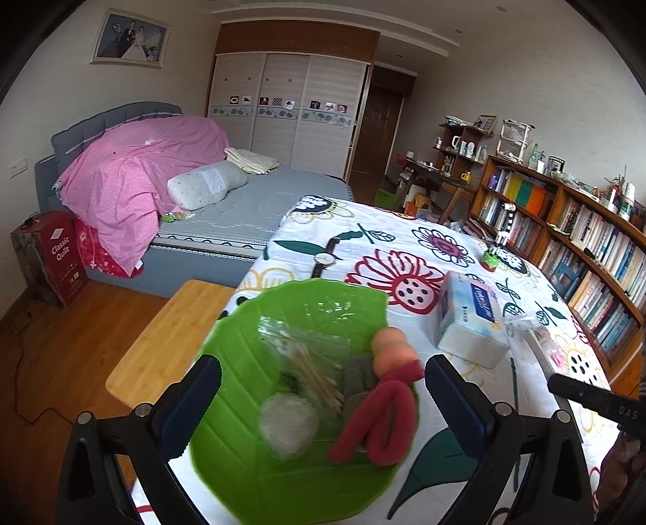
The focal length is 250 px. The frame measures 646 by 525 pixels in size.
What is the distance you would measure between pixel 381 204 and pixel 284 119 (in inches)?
74.34

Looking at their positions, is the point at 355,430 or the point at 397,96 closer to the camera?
the point at 355,430

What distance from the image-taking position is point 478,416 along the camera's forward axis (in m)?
0.06

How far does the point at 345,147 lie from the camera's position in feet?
10.55

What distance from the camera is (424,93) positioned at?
304.8 centimetres

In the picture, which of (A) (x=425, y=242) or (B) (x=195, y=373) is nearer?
(B) (x=195, y=373)

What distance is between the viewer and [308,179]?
2099mm

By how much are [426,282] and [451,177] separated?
214.6cm

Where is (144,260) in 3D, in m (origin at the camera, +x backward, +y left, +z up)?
(-1.030, 0.922, 0.124)

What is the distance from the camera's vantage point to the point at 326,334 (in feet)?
0.81

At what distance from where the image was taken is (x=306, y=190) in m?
1.80

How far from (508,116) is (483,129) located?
0.31m

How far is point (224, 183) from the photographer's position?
140.9 cm

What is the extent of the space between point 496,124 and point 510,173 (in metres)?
0.67

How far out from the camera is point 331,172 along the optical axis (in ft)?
11.26

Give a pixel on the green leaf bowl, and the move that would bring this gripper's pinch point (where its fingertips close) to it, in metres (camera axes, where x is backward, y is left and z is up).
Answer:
(283, 485), offset (-0.002, 0.029, -0.107)

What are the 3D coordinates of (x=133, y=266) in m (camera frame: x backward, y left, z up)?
(-1.013, 0.994, 0.096)

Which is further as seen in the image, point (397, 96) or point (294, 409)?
point (397, 96)
